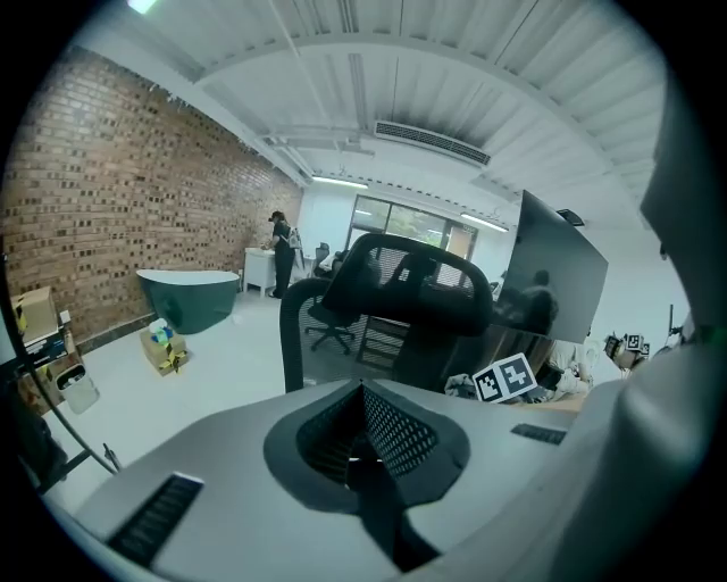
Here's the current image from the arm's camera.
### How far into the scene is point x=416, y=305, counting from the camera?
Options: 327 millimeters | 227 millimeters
327 millimeters

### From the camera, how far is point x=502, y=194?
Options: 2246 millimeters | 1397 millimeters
2246 millimeters

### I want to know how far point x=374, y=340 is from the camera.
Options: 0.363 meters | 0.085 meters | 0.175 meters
0.363 meters

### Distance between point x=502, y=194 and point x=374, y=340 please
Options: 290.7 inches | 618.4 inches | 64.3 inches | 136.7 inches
136.7 inches

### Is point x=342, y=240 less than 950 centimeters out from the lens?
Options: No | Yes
Yes

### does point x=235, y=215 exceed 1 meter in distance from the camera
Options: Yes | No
Yes

